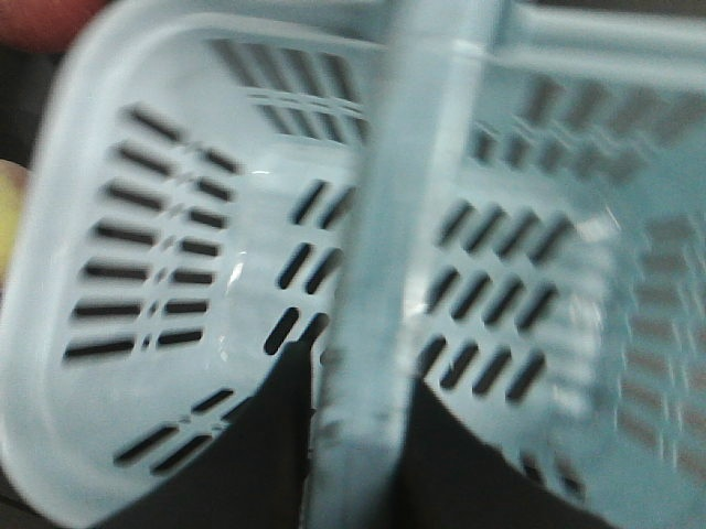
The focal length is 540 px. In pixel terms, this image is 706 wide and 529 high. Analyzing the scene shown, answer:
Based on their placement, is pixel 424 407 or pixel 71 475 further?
pixel 71 475

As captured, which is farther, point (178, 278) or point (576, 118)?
point (178, 278)

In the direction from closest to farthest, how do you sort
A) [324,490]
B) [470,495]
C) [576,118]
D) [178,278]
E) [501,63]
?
1. [470,495]
2. [324,490]
3. [501,63]
4. [576,118]
5. [178,278]

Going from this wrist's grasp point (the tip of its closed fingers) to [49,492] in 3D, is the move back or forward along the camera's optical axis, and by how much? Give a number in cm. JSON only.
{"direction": "forward", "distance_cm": 7.7}

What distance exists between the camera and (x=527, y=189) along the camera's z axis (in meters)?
0.305

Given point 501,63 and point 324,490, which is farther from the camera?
point 501,63

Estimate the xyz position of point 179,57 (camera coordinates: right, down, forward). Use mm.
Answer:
(-66, -76, 225)

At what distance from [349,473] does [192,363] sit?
8.76 inches

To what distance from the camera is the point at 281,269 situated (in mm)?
315

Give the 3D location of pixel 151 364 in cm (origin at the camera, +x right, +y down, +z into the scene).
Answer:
(-9.0, 5.8, 26.3)

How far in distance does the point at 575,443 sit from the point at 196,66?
0.260 meters

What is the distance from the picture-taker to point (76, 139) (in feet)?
0.710

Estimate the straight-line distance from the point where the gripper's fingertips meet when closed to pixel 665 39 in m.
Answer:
0.142

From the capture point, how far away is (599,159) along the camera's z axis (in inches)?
10.28

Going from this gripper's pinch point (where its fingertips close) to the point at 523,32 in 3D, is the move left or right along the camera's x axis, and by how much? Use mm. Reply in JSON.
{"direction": "right", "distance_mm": 57}

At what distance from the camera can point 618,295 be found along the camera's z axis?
284mm

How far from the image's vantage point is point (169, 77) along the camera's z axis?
22.9cm

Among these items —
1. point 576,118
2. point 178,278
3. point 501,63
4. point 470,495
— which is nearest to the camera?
point 470,495

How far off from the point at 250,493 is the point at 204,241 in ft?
0.804

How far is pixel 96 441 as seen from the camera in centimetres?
22.5

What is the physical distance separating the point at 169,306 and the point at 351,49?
0.158 m

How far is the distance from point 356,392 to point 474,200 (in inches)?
9.47

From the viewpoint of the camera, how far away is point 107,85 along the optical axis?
215 mm

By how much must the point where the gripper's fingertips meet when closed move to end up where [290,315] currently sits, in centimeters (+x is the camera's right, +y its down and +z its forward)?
(-2.9, 1.2, 19.4)

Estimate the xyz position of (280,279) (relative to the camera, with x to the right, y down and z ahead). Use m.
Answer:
(-0.035, 0.021, 0.315)

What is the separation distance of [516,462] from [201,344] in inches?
6.74

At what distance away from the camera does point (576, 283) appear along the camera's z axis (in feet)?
0.971
